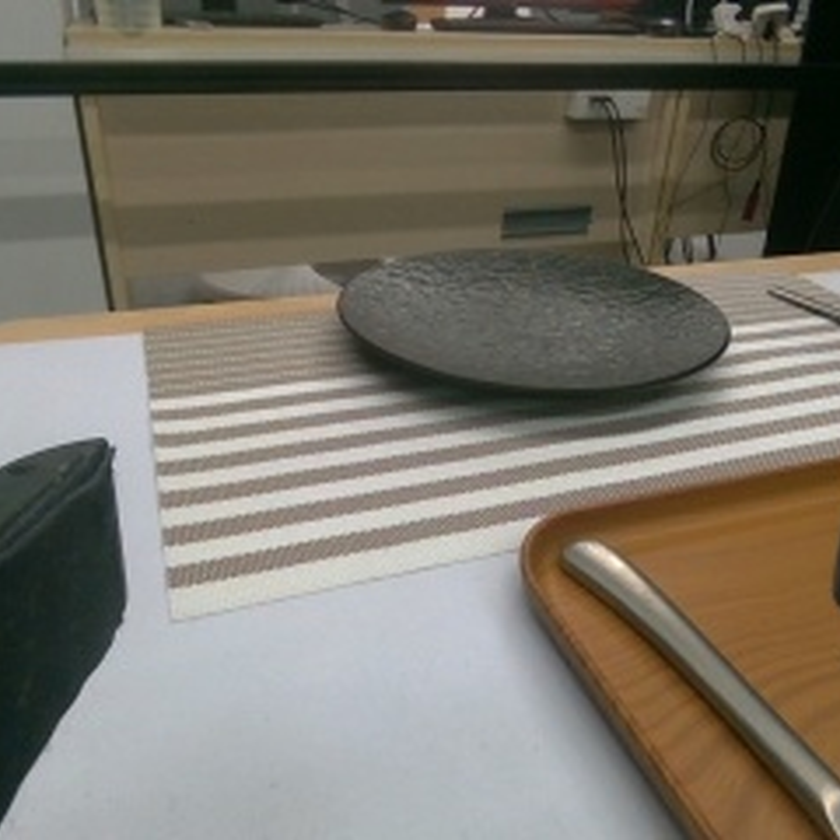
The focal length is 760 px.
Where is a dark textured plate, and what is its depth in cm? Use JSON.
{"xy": [547, 323], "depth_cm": 43.3}
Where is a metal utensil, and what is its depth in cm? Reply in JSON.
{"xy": [593, 568], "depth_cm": 24.3}
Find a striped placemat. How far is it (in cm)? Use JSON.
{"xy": [351, 474], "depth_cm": 30.3}
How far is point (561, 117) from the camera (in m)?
1.52
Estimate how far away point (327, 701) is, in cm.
20.4
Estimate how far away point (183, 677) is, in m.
0.21
